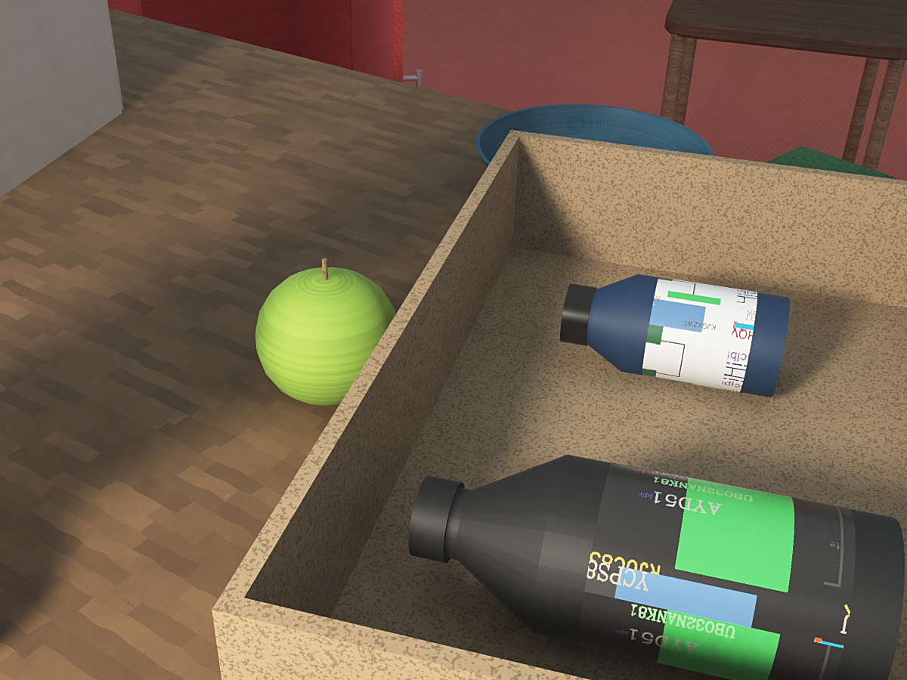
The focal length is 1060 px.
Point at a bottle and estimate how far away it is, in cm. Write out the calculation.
Pixel: (682, 331)
Endpoints: (563, 311), (784, 348)
Size in pixels = sqrt((784 - 563)^2 + (348 - 311)^2) = 224 px
True size: about 10.4 cm
Depth = focal length * true size / size in pixels = 1060 * 10.4 / 224 = 49.2 cm
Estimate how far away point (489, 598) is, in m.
0.402
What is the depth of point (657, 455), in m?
0.477
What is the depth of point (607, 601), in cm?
34.6
